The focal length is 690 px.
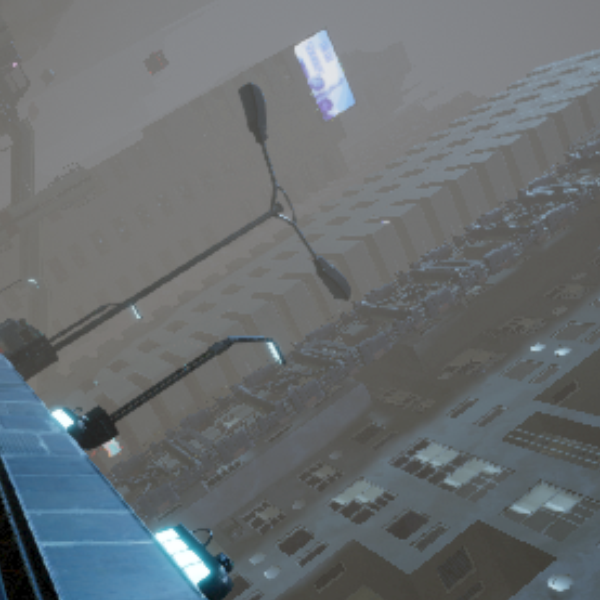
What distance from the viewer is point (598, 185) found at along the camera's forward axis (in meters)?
39.1

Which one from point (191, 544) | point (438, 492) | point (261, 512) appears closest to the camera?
point (191, 544)

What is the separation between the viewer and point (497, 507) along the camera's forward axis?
23.9 metres

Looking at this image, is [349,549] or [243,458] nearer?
[349,549]

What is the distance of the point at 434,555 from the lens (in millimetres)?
22893

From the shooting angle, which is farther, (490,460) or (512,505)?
(490,460)

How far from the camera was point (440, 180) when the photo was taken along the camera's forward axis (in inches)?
2459

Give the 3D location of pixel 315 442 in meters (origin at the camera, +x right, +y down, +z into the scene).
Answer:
(0.50, 6.42, 31.09)

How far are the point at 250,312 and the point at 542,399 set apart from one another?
27165 mm

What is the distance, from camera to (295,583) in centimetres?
2393

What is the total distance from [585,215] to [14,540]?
139 feet

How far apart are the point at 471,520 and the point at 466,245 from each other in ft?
65.9

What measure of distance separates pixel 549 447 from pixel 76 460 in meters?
23.6

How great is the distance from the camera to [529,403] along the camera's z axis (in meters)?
28.5

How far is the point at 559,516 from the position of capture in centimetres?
2268

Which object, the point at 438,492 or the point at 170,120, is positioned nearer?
the point at 438,492

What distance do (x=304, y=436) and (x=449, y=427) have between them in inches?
235

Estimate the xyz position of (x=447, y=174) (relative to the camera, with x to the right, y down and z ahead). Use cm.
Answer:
(1168, -1028, 6335)

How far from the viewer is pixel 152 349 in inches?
2192

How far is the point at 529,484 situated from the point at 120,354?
1612 inches

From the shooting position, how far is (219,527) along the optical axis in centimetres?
2800

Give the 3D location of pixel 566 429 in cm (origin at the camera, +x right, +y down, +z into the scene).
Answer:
(926, 483, 2717)

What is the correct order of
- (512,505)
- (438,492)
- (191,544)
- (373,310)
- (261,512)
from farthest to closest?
(373,310), (261,512), (438,492), (512,505), (191,544)
